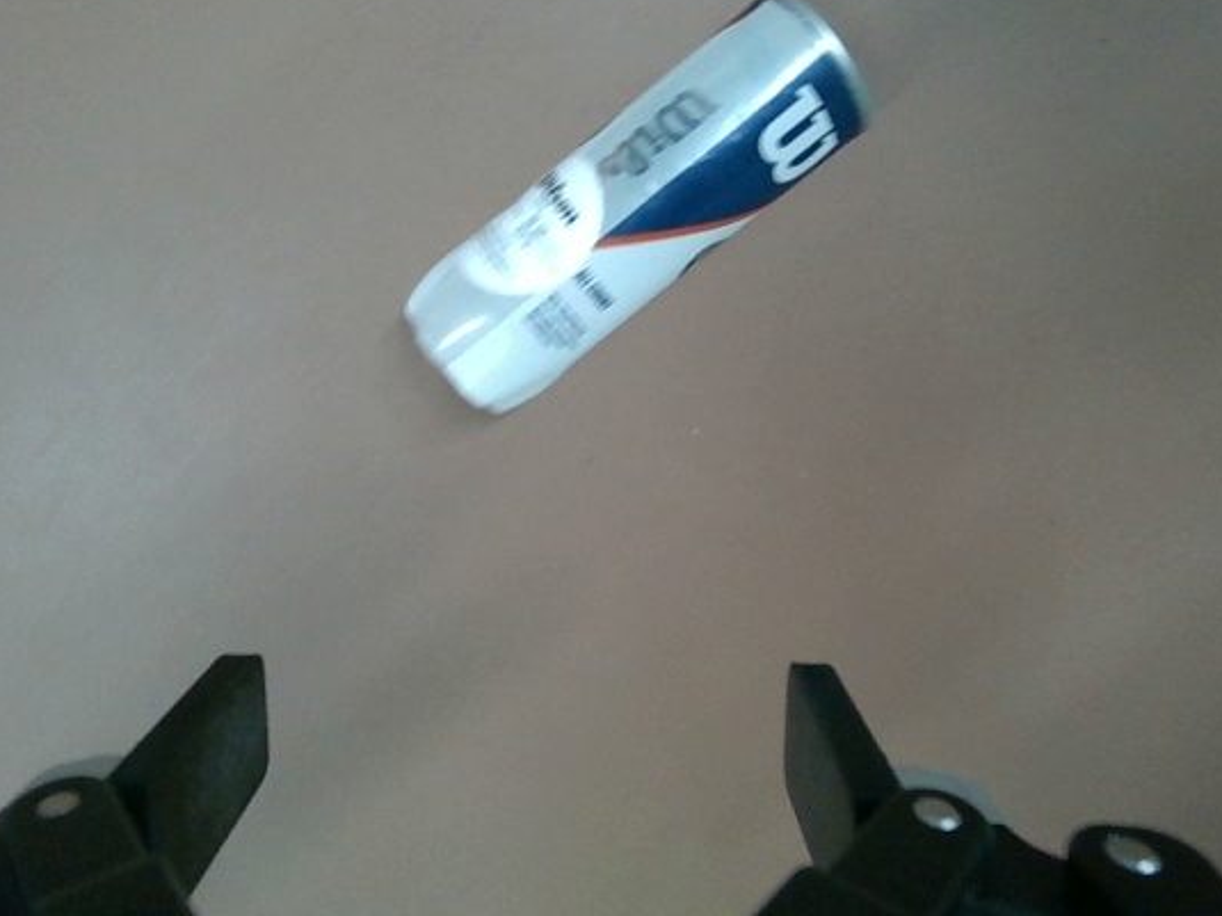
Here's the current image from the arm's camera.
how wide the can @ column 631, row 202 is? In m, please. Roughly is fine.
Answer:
0.07 meters
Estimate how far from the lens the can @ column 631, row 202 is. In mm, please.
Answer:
362 millimeters
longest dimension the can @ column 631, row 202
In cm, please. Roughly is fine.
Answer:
21 centimeters
